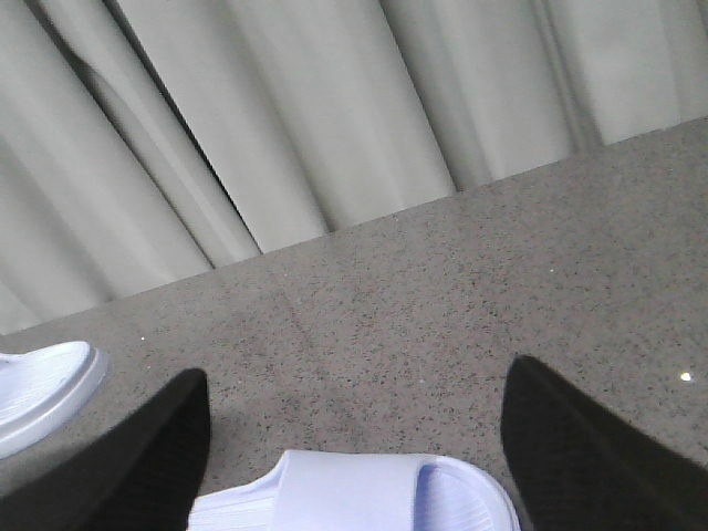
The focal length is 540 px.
| claw alignment to the slipper @ 323,491 (cm; use signs: + is left and up) | 1.7, -15.0 |
| axial distance tip to the slipper @ 323,491 (cm) | 12.9 |
